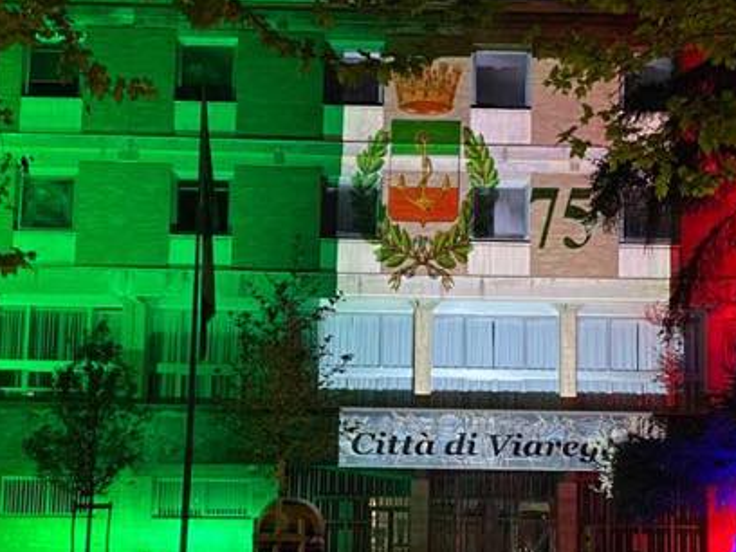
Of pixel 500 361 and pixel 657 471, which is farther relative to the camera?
pixel 500 361

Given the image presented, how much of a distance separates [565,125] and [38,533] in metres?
16.3

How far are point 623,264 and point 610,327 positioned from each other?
1613 mm

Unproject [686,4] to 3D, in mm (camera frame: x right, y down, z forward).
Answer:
(1621, -1372, 6564)

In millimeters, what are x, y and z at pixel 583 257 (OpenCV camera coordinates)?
(5377, -461, 31743)

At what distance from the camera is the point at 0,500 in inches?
1233

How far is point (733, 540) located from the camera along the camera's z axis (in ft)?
96.9

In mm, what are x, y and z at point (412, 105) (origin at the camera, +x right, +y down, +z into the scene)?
(1135, -4218, 32539)

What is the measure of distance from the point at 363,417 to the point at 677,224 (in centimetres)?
914

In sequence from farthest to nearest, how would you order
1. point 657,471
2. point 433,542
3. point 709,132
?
point 433,542 → point 657,471 → point 709,132

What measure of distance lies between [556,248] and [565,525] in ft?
22.6

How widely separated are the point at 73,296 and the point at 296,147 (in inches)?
264

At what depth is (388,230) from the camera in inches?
1260

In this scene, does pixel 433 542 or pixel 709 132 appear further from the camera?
pixel 433 542

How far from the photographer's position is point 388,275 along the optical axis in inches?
1258

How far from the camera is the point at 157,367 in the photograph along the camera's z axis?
3197 centimetres

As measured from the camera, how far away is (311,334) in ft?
101

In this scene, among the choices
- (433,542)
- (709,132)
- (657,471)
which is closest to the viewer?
(709,132)

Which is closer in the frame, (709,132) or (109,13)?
(709,132)

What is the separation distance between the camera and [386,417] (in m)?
30.9

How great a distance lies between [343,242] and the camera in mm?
32343

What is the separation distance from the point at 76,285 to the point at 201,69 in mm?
6443

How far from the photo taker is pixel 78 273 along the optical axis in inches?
1269
